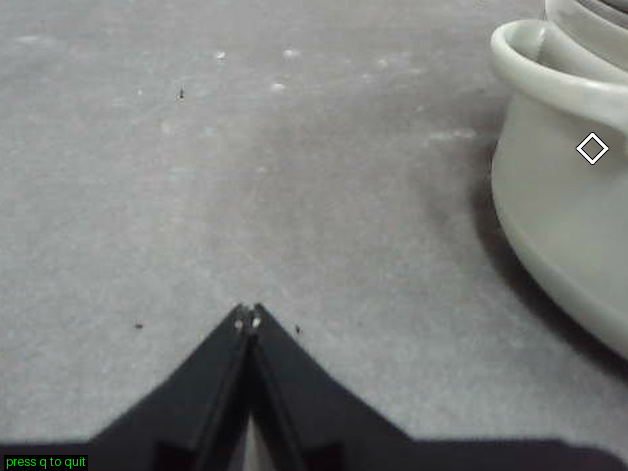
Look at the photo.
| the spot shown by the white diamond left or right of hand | right |
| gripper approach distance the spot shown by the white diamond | 10.9 cm |
